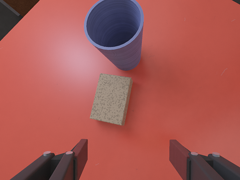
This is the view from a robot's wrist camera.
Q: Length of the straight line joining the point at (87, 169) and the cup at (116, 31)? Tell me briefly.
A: Roughly 0.208 m.
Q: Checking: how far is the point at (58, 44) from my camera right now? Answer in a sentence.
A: It's 0.289 m away.
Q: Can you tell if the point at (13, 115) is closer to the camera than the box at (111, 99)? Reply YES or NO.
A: NO
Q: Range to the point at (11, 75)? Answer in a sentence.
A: It's about 0.296 m away.
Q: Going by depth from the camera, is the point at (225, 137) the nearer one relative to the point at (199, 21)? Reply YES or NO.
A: YES
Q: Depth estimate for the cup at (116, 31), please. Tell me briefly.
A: 0.223 m.
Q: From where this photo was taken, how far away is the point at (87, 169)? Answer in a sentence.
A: The depth is 0.232 m.
